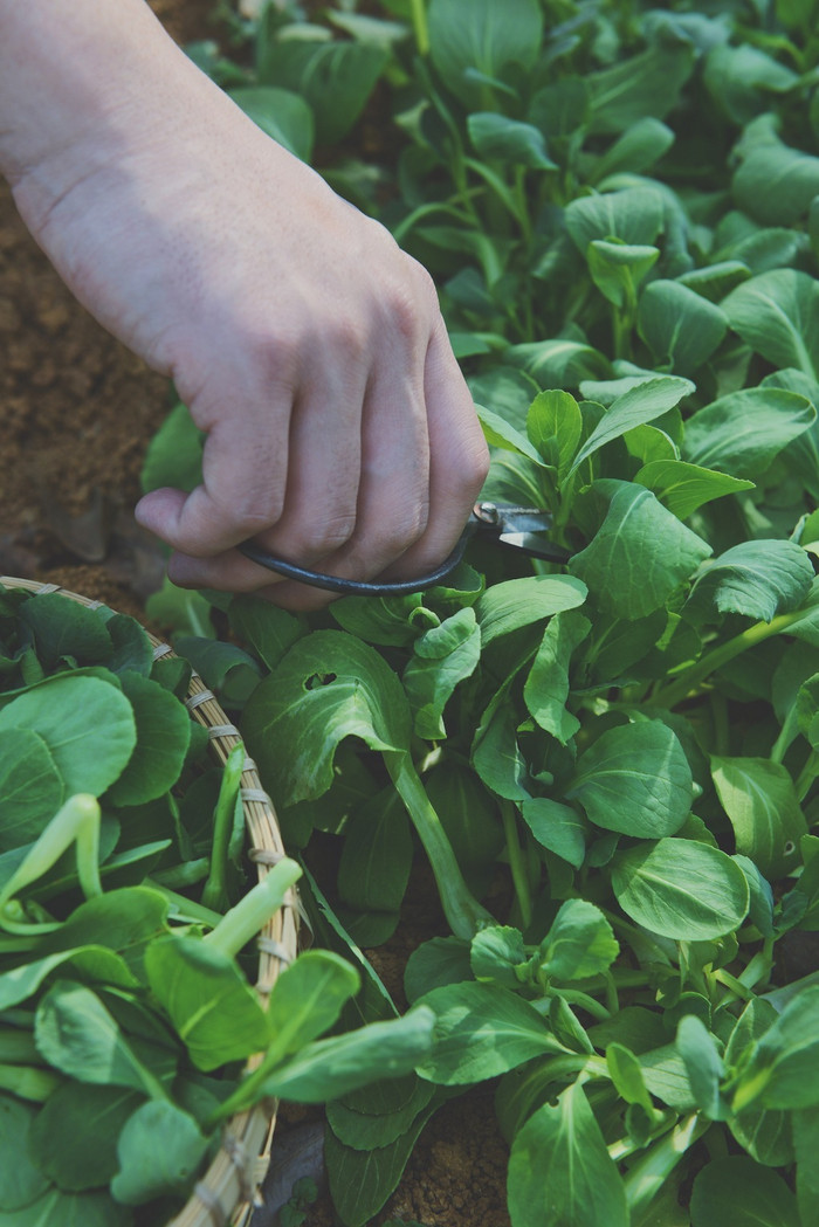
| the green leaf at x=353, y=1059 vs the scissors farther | scissors |
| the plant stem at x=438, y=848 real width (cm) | 1.0 |
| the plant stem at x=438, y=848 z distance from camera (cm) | 66.8 |
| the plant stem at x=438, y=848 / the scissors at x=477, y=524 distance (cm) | 13.6 |
